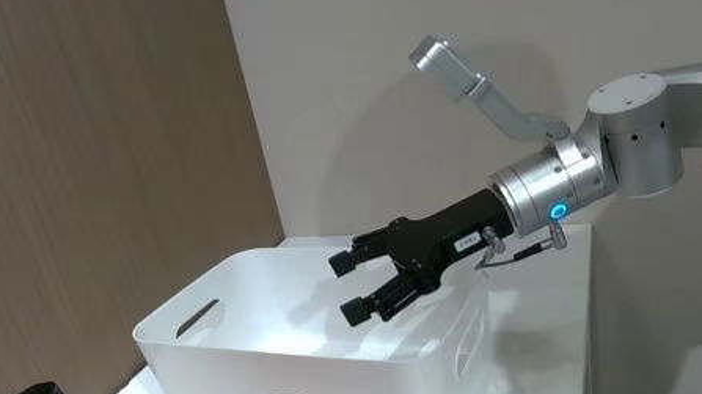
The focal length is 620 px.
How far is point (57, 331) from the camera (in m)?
0.620
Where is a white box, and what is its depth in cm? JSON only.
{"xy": [393, 388], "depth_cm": 45.8}
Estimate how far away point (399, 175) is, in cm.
92.3
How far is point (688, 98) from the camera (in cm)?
44.7
